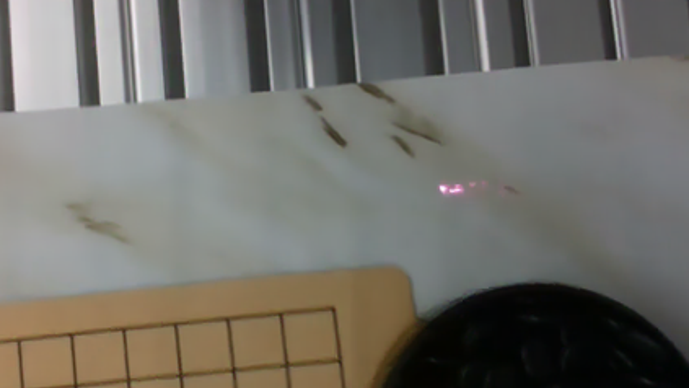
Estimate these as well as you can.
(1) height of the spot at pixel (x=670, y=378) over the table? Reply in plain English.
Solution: The spot at pixel (x=670, y=378) is 4.4 cm above the table.
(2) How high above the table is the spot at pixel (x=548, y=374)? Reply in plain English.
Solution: The spot at pixel (x=548, y=374) is 3.6 cm above the table.
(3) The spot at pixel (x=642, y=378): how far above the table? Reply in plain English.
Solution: The spot at pixel (x=642, y=378) is 4.1 cm above the table.
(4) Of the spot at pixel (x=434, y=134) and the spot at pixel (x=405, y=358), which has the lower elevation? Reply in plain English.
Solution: Of the spot at pixel (x=434, y=134) and the spot at pixel (x=405, y=358), the spot at pixel (x=434, y=134) is lower.
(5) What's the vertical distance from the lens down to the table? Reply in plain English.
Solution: The lens's height over the table is 32.9 cm.
